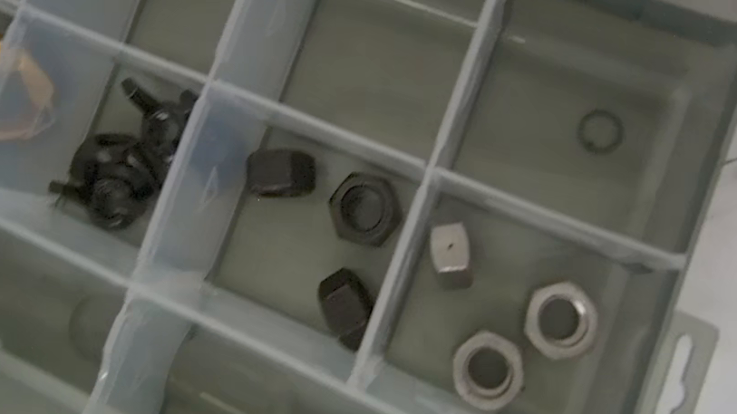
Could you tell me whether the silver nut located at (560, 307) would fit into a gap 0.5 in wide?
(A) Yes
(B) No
B
